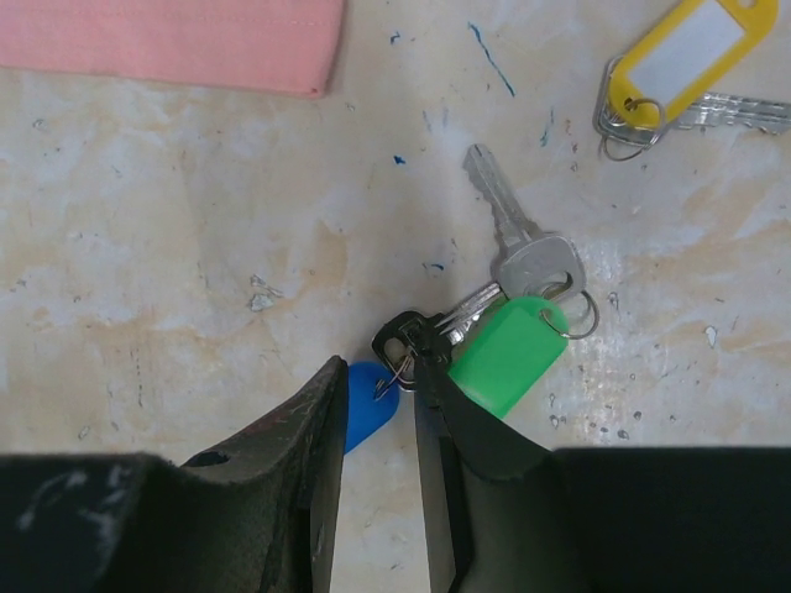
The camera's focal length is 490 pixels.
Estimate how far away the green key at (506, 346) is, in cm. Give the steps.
Physical size ≈ 2.2 cm
Edges: (485, 328), (540, 375)
Apparent size = √((540 − 485)² + (375 − 328)²) = 72 px
Depth = focal length × physical size ÷ apparent size = 490 × 2.2 ÷ 72 = 15.0 cm
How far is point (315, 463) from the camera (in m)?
0.081
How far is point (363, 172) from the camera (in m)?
0.149
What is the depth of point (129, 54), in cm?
15.2
